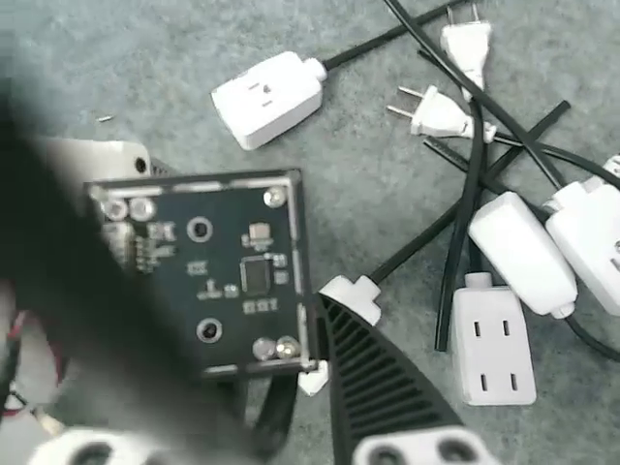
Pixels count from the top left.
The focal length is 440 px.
Quick one: depth of the small white plug at (349, 294)?
[A] 48 mm
[B] 97 mm
[C] 198 mm
Answer: C
Let me know the depth of the point at (392, 349).
[A] 149 mm
[B] 71 mm
[C] 49 mm
[D] 103 mm
Answer: D
Find the depth of the double-outlet block at (494, 343).
[A] 184 mm
[B] 336 mm
Answer: A
Find the depth of the point at (470, 262).
[A] 55 mm
[B] 207 mm
[C] 106 mm
Answer: B
Which of these two is further from the camera: the dark circuit board at (208, 272), the point at (423, 260)?
[A] the dark circuit board at (208, 272)
[B] the point at (423, 260)
Answer: B
